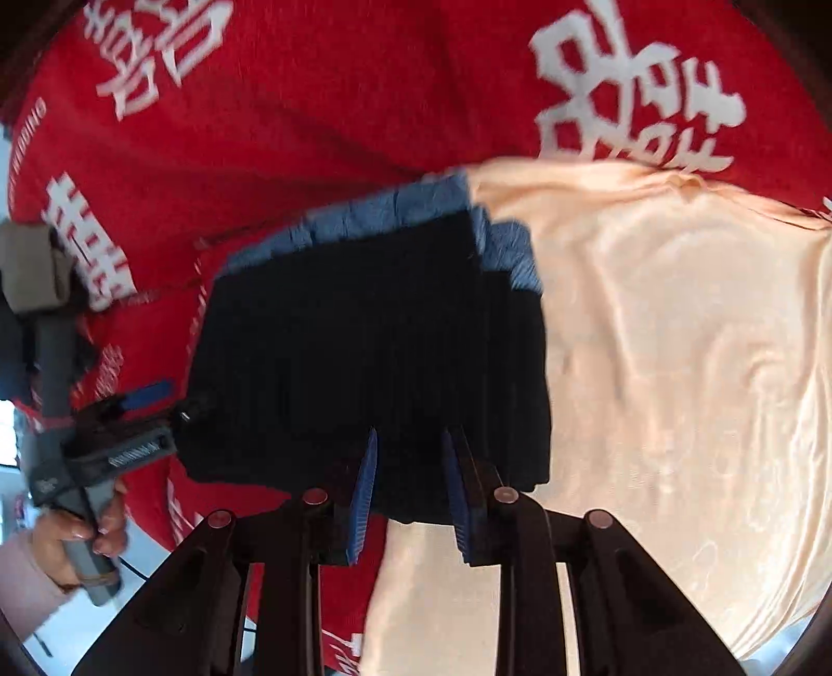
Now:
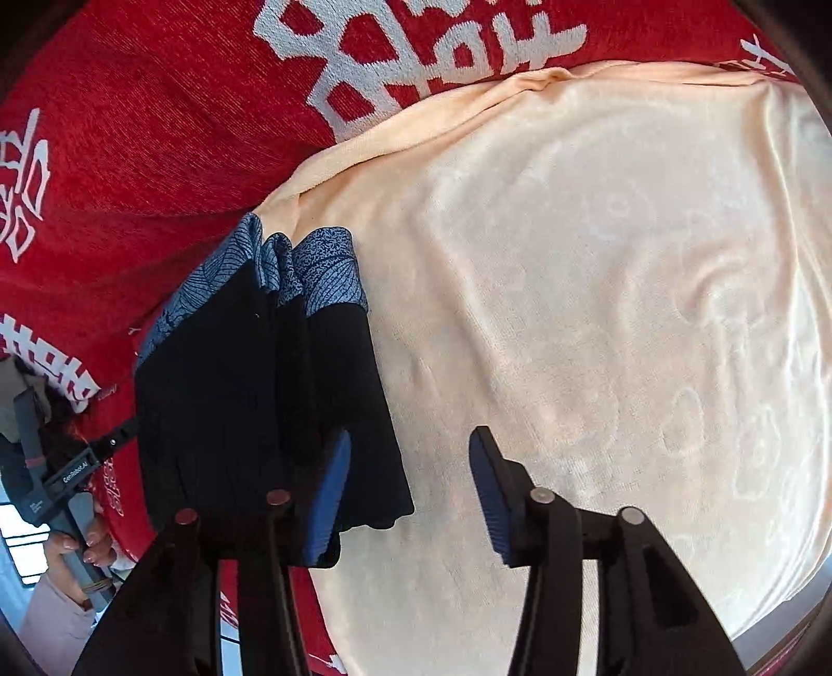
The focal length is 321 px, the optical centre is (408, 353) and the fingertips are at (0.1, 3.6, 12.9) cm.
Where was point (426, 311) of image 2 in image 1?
[581, 321]
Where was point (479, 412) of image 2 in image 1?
[611, 409]
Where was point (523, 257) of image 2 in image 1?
[653, 308]
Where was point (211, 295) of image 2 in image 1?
[399, 228]
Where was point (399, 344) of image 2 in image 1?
[557, 339]
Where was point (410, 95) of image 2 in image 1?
[604, 153]
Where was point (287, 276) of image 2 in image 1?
[489, 247]
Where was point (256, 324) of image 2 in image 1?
[465, 273]
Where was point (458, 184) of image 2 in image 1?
[617, 235]
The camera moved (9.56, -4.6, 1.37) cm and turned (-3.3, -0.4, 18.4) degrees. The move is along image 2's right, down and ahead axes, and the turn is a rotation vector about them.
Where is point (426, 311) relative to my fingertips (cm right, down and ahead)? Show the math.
Match in image 1: (581, 321)
Lens distortion: too large to triangulate
Depth ≈ 17.8 cm
Right of the camera = (x - centre x) × depth / focal length = (426 - 408) × 17.8 / 321 = 1.0 cm
Down from the camera = (y - centre y) × depth / focal length = (311 - 353) × 17.8 / 321 = -2.3 cm
From the fingertips = (right, down, depth) - fingertips = (1.0, -2.3, 17.8) - (0.1, 3.6, 12.9) = (0.9, -5.9, 4.9) cm
Would the fingertips close on that exact spot? no
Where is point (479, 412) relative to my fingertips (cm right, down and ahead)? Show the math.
Match in image 1: (611, 409)
Lens distortion: too large to triangulate
Depth ≈ 15.8 cm
Right of the camera = (x - centre x) × depth / focal length = (479 - 408) × 15.8 / 321 = 3.5 cm
Down from the camera = (y - centre y) × depth / focal length = (412 - 353) × 15.8 / 321 = 2.9 cm
From the fingertips = (right, down, depth) - fingertips = (3.5, 2.9, 15.8) - (0.1, 3.6, 12.9) = (3.4, -0.7, 2.9) cm
Would the fingertips close on that exact spot? no
